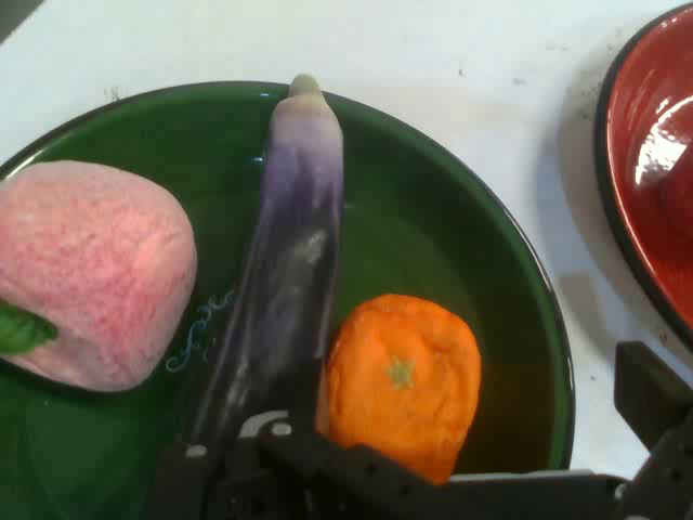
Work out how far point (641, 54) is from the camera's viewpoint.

~30.1 cm

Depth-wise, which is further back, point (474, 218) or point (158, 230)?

Point (474, 218)

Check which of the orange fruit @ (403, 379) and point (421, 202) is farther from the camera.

Point (421, 202)

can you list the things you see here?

there's a pinkish peach-like item, a purple eggplant and a wrinkled orange fruit-like item in a green dish, plus part of a red dish and some dark gripper parts.

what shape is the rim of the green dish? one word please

round

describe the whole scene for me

a dark-rimmed dish sits on a white surface with some produce-like items in it, and part of another dish shows at the right edge. black gripper parts reach in from the bottom, close to the items.

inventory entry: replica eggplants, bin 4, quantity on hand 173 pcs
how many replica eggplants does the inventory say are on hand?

the inventory says 173 pcs are on hand.

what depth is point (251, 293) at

~20.5 cm

